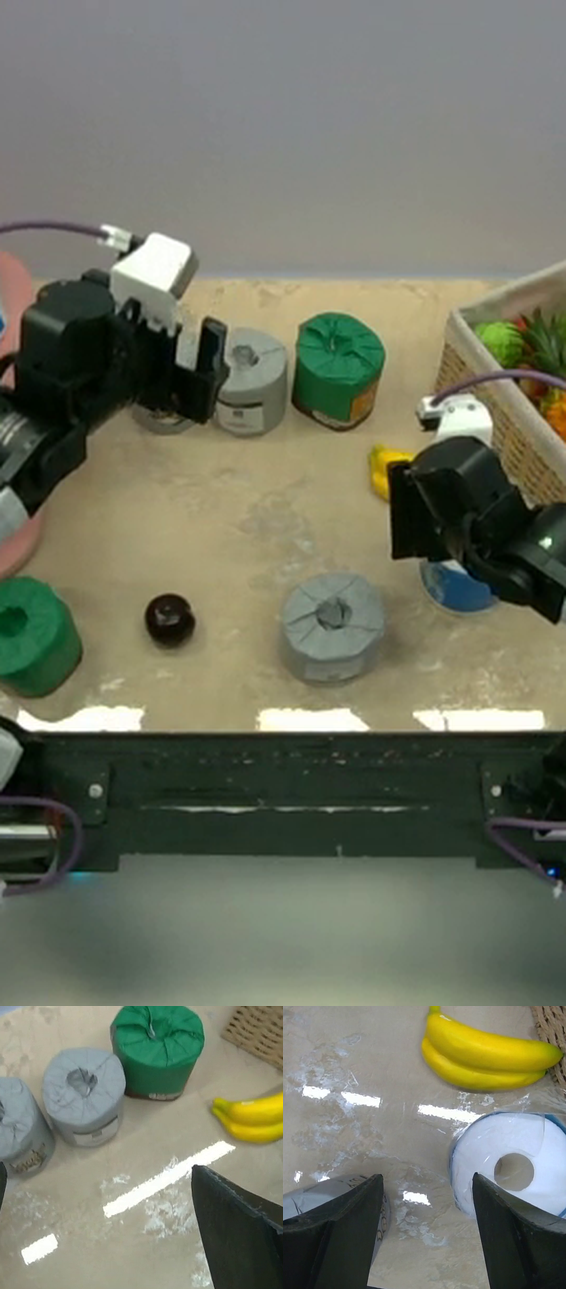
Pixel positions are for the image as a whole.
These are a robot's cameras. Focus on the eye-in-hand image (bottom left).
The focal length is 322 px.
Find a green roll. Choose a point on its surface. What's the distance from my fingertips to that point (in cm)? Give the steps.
Where the fingertips would meet: at (97, 1171), depth ~ 14.8 cm
Green roll: at (157, 1042), depth ~ 40.8 cm
Forward = object depth - fingertip depth = 40.8 - 14.8 = 26.0 cm
Right of the fingertips ~ 6.3 cm
Down from the fingertips ~ -12.1 cm
Distance = sqrt(forward**2 + right**2 + down**2) = sqrt(26.0**2 + 6.3**2 + (-12.1)**2) = 29.4 cm
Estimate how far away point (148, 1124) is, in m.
0.487
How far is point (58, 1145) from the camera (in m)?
0.476
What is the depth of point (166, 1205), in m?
0.443
